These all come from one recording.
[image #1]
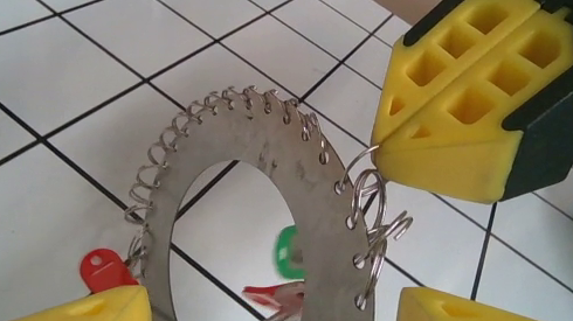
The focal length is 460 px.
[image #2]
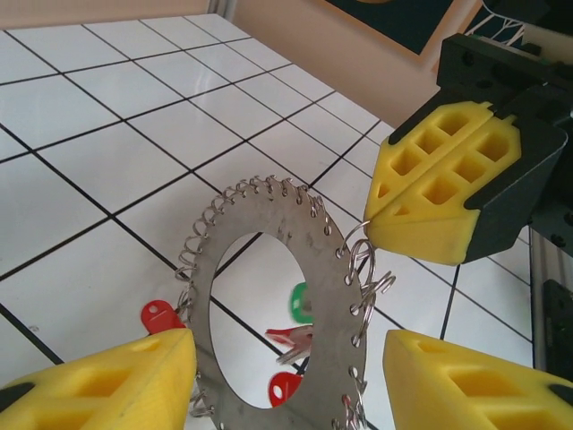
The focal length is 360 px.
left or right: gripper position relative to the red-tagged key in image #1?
right
